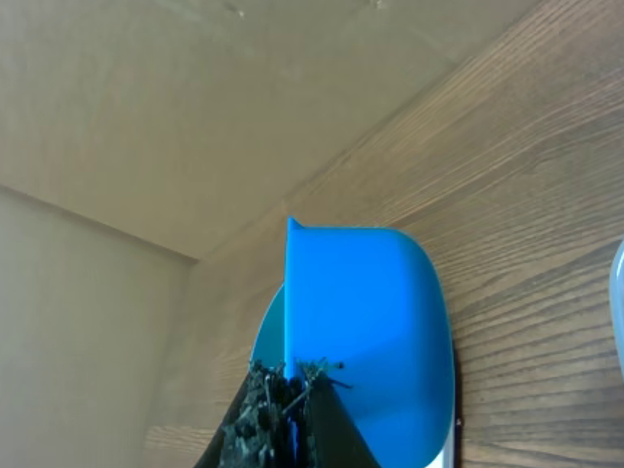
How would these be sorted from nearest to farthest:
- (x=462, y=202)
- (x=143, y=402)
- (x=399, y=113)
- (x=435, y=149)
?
(x=462, y=202) → (x=435, y=149) → (x=399, y=113) → (x=143, y=402)

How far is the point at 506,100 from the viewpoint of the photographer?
422 millimetres

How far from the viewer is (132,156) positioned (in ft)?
2.43

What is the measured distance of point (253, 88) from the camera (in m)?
0.58

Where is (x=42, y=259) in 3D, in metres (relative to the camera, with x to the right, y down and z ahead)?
(-0.545, 0.051, 0.933)

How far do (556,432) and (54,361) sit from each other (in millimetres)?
895

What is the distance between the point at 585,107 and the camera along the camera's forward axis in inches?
13.66

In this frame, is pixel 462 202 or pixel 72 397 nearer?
pixel 462 202

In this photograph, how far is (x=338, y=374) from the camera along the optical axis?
0.10 m

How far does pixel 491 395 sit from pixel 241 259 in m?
0.58

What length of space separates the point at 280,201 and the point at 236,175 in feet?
0.29

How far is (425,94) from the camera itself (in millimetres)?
534

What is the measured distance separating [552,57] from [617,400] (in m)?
0.27

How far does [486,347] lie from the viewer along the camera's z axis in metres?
0.35

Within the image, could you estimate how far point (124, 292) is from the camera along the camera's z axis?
1000 mm

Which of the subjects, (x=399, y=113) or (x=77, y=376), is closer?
(x=399, y=113)

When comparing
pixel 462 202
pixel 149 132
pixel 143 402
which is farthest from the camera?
pixel 143 402

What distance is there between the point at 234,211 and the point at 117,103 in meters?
0.29

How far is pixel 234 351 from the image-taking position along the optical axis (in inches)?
28.88

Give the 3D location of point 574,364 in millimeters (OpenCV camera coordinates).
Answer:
(160, 80, 291)

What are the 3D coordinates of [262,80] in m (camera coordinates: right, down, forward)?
(-0.060, -0.186, 0.561)

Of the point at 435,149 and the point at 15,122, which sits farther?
the point at 15,122

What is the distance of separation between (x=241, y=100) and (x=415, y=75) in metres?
0.22
